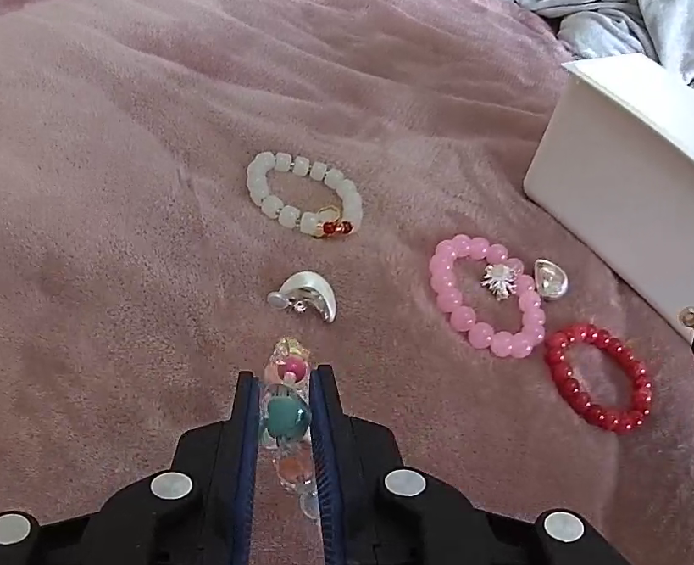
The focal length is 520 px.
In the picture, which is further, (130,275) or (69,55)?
(69,55)

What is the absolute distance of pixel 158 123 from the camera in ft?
0.87

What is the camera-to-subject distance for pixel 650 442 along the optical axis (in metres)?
0.23

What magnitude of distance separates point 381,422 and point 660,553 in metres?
0.15

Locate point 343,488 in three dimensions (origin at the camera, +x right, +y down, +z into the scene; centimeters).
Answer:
(0.0, 3.4, 8.3)

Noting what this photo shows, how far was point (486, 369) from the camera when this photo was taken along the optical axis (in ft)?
0.76

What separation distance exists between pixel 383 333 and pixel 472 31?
0.50 m

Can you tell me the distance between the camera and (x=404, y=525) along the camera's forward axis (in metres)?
0.08

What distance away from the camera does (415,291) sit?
9.87 inches

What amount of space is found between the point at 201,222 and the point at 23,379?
0.11 meters

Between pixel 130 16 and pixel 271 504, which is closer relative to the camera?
pixel 271 504

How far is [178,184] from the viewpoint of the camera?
24.0cm

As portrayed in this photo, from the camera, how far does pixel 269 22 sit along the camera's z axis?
1.341 feet

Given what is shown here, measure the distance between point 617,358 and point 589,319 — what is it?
29mm

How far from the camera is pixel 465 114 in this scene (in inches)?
16.00

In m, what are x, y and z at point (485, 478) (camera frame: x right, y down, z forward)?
(0.056, 0.077, 0.191)

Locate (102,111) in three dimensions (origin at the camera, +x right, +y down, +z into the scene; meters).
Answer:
(-0.134, -0.095, 0.254)

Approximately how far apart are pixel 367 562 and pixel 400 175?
0.27 metres

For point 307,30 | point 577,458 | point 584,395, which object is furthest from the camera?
point 307,30

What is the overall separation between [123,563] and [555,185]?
337 millimetres

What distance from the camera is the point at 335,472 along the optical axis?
0.287 ft

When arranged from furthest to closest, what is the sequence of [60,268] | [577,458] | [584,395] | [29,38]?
[29,38] > [584,395] > [577,458] > [60,268]

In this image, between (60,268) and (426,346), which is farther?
(426,346)
